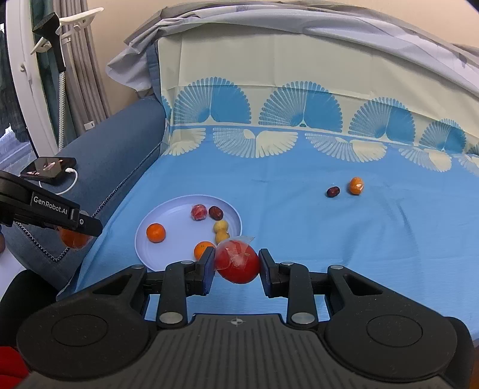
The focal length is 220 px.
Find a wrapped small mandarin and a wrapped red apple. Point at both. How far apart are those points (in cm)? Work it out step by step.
Wrapped small mandarin: pixel (356, 185), depth ≈ 44.9 cm
Wrapped red apple: pixel (238, 263), depth ≈ 12.5 cm
Difference across the image ≈ 27.1 cm
Depth difference = 44.9 - 12.5 = 32.4 cm
Straight-line distance = √(difference across the image² + depth difference²) = √(27.1² + 32.4²) = 42.2 cm
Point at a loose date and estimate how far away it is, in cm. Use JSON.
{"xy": [332, 191], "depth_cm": 45.3}
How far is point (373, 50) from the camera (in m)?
0.500
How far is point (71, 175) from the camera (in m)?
0.358
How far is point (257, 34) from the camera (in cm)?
56.0
